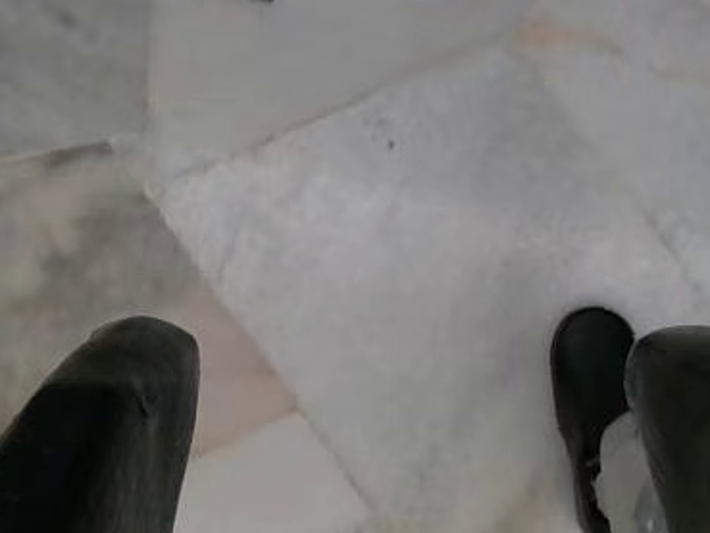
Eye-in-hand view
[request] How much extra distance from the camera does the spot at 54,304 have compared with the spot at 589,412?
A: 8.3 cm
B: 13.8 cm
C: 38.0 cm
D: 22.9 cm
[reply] B
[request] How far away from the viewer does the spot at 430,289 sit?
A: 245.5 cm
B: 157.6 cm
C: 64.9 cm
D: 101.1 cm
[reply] C
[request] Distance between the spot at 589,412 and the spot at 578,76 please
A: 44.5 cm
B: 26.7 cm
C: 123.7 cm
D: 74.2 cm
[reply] B
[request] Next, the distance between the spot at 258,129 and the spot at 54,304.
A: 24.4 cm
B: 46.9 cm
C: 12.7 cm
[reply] A
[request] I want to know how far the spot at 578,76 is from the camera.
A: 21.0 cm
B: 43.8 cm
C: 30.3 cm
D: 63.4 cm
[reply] D
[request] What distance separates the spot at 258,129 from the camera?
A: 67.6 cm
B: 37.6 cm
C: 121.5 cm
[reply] A
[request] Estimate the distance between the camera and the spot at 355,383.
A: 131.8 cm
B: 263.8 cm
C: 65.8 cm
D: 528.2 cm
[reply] C
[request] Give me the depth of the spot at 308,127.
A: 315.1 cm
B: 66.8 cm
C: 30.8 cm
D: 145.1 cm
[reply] B
